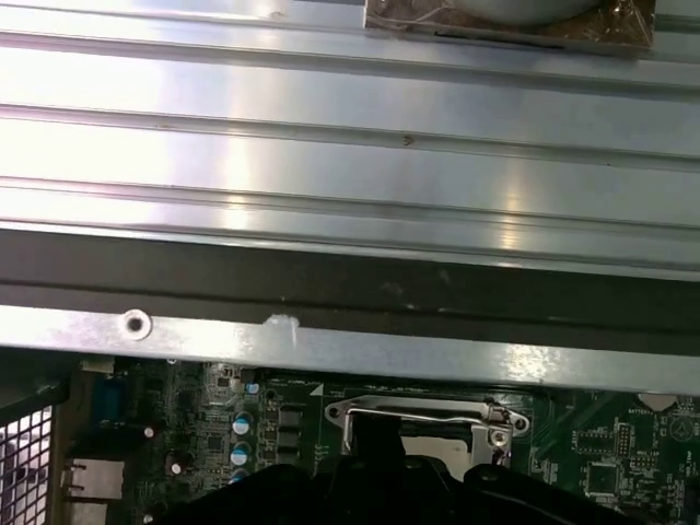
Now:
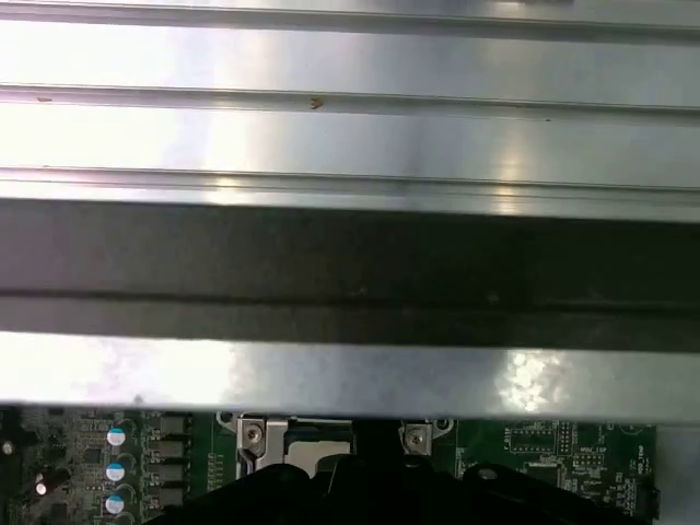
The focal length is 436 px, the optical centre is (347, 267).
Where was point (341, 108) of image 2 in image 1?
[433, 146]
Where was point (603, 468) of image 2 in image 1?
[656, 470]
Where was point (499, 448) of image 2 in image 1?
[567, 448]
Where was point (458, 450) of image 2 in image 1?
[532, 448]
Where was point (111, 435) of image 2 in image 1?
[236, 425]
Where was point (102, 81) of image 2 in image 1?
[225, 112]
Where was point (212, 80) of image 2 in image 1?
[322, 116]
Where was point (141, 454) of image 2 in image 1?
[257, 443]
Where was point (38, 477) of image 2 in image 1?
[169, 459]
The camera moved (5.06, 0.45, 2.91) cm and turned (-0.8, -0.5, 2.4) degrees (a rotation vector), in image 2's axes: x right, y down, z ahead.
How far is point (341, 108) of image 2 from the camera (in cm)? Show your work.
In image 1: (433, 146)
Lens distortion: small
Corrected for the turn = (433, 146) rotated by (0.8, 0.5, -2.4) degrees = (432, 136)
Parallax in x = 432 - 341 = 91 px
Pixels from centre = 432 - 347 = 85 px
Depth = (focal length * move right - pixels from centre * move ahead) / parallax = (436 * 5.06 - 85 * 2.91) / 91 = (2206.16 - 247.35) / 91 = 1958.81 / 91 = 21.5 cm
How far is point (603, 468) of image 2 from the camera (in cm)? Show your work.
In image 1: (656, 470)
Lens distortion: small
Corrected for the turn = (656, 470) rotated by (0.8, 0.5, -2.4) degrees = (668, 451)
Parallax in x = 668 - 603 = 65 px
Pixels from centre = 668 - 347 = 321 px
Depth = (focal length * move right - pixels from centre * move ahead) / parallax = (436 * 5.06 - 321 * 2.91) / 65 = (2206.16 - 934.11) / 65 = 1272.05 / 65 = 19.6 cm
